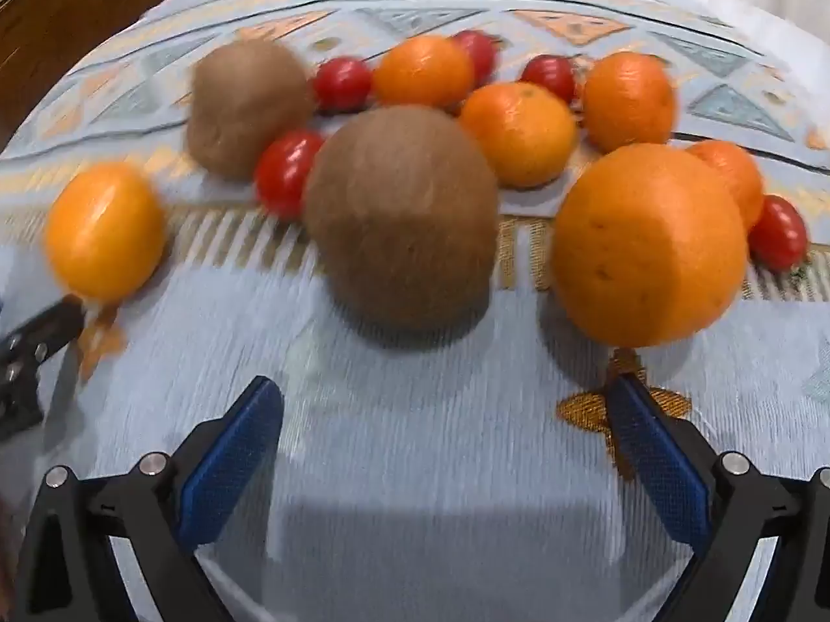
open gripper how much for the kiwi at column 400, row 192?
[A] 5.2 cm
[B] 10.3 cm
-> A
how far is the large orange at column 649, row 254 from the kiwi at column 400, row 192 in real life
[A] 2.9 cm
[B] 5.8 cm
-> B
